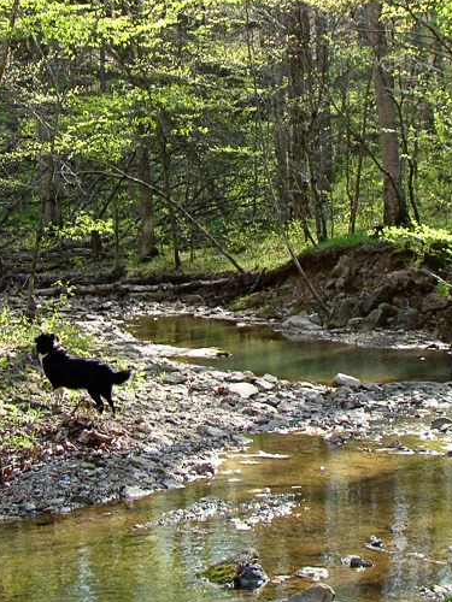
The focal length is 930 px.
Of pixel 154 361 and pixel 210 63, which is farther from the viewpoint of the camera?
pixel 210 63

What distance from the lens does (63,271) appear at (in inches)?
1011

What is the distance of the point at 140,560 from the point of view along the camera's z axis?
6.53 m

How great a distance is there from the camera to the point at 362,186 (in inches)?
910

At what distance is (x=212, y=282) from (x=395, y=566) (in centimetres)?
1605

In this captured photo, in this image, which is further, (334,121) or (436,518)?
(334,121)

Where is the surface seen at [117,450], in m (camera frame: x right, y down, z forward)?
(-1.04, 1.43, 9.23)

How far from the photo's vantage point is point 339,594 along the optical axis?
230 inches

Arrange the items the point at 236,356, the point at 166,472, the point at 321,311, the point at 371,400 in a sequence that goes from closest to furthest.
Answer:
1. the point at 166,472
2. the point at 371,400
3. the point at 236,356
4. the point at 321,311

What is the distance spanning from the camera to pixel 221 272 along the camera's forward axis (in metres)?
22.6

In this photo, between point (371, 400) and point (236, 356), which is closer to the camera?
point (371, 400)

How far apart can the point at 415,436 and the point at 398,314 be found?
291 inches

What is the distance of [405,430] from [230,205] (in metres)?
16.8

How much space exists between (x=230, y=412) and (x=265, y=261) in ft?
35.4

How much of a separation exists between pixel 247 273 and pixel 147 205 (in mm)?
5366

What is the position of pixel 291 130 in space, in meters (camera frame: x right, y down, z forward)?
(1.53, -4.00, 21.48)

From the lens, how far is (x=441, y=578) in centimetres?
596

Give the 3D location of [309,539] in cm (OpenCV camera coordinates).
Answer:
(60, 171, 687)

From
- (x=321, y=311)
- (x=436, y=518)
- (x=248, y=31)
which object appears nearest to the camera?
(x=436, y=518)

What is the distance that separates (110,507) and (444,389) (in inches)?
224

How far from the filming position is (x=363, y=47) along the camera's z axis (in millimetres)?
17416

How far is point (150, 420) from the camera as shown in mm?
10256

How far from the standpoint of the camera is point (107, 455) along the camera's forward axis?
9062 millimetres
